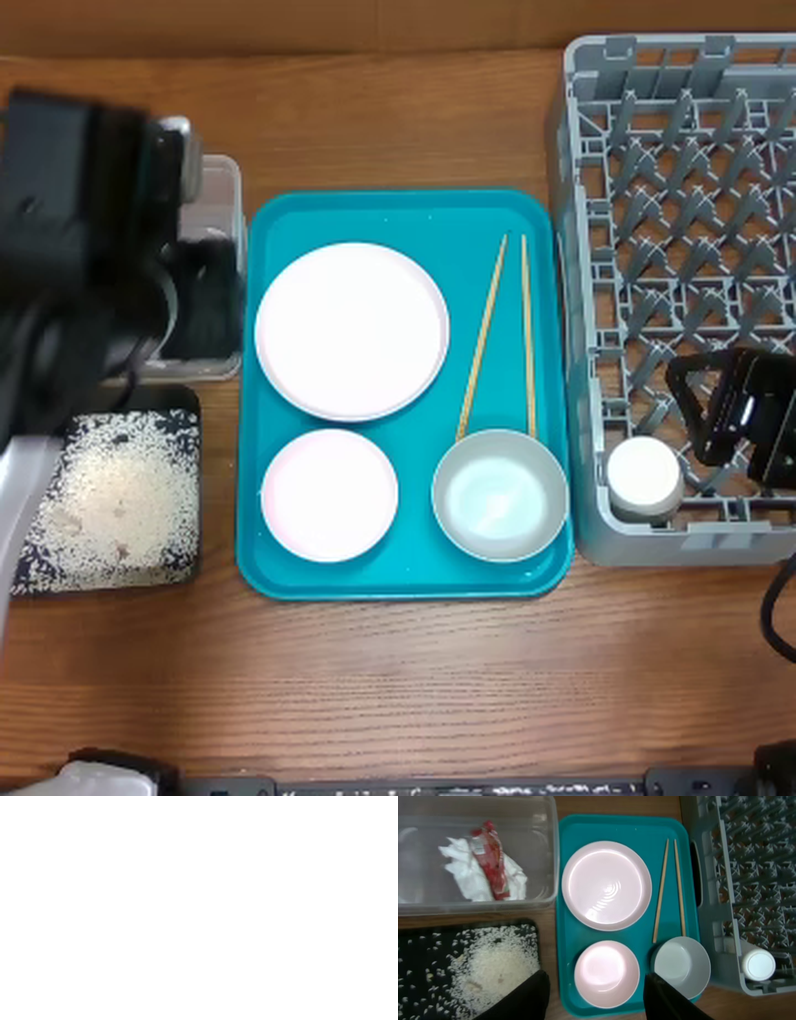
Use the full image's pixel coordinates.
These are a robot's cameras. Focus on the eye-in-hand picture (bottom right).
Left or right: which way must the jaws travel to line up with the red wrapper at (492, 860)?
Should be left.
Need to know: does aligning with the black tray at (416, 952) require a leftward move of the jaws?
Yes.
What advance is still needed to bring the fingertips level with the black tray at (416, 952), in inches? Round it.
Estimated 8 inches.
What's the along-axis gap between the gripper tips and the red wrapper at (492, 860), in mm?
289 millimeters ahead.
